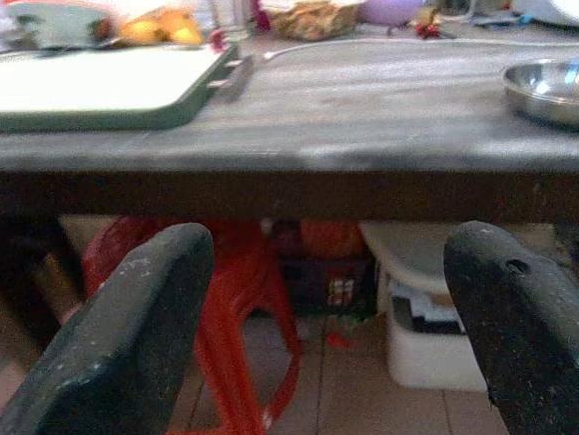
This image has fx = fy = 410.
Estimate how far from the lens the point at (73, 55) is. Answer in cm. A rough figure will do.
The camera is 58 centimeters from the point at (73, 55).

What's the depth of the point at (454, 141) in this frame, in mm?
Estimated at 317 millimeters.

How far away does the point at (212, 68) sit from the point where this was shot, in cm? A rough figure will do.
Depth: 47 centimeters.

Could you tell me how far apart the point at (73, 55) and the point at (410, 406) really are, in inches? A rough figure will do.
It's about 35 inches.

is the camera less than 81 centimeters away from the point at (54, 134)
yes

